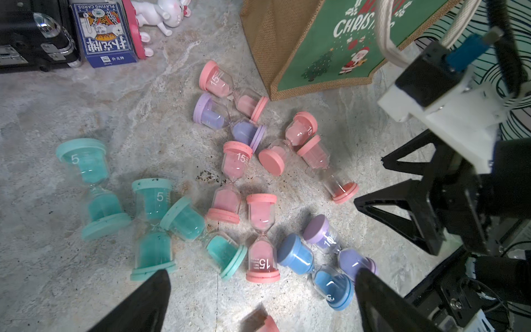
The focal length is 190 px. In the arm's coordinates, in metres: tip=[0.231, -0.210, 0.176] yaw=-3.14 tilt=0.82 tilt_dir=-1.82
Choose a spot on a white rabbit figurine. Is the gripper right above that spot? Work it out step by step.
White rabbit figurine: pixel (166, 12)
Going straight down, the gripper lands at: (231, 252)
Offset right in the picture ≈ -0.116 m
Offset up in the picture ≈ 0.325 m
Picture right, in the arm's axes = (cos(yaw), sin(yaw)) = (cos(-3.14), sin(-3.14)) = (-1.000, -0.002)
Picture up, in the arm's axes = (-sin(yaw), cos(yaw)) = (0.002, -1.000)
Move = offset right · picture right + offset up · picture up = -0.116 · (-1.000, -0.002) + 0.325 · (0.002, -1.000) = (0.117, -0.325) m
Goal = tip + move = (0.231, -0.210) + (0.117, -0.325) = (0.348, -0.535) m
Distance to move = √(0.117² + (-0.325)²) = 0.345 m
Lined up (within 0.02 m)? 0.345 ≥ 0.02, so no
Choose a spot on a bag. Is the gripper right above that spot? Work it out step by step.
Bag: pixel (312, 39)
Going straight down, the gripper lands at: (231, 252)
Offset right in the picture ≈ 0.084 m
Offset up in the picture ≈ 0.246 m
Picture right, in the arm's axes = (cos(yaw), sin(yaw)) = (cos(-3.14), sin(-3.14)) = (-1.000, -0.002)
Picture up, in the arm's axes = (-sin(yaw), cos(yaw)) = (0.002, -1.000)
Move = offset right · picture right + offset up · picture up = 0.084 · (-1.000, -0.002) + 0.246 · (0.002, -1.000) = (-0.084, -0.246) m
Goal = tip + move = (0.231, -0.210) + (-0.084, -0.246) = (0.147, -0.456) m
Distance to move = √((-0.084)² + (-0.246)²) = 0.260 m
Lined up (within 0.02 m)? 0.260 ≥ 0.02, so no
